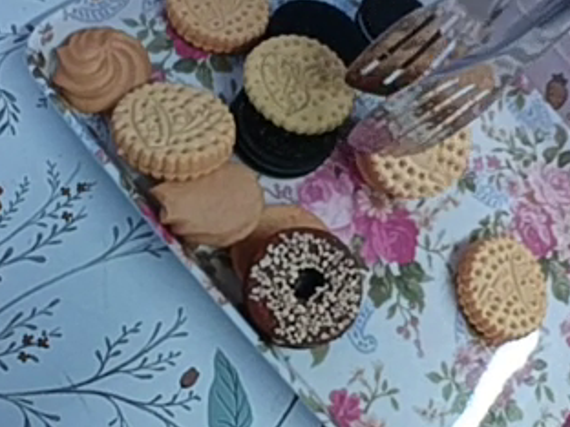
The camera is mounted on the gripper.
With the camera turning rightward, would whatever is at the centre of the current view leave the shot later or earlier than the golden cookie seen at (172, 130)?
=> later
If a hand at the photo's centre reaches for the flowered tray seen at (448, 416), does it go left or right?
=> right
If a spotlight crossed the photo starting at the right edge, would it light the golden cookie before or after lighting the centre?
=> after
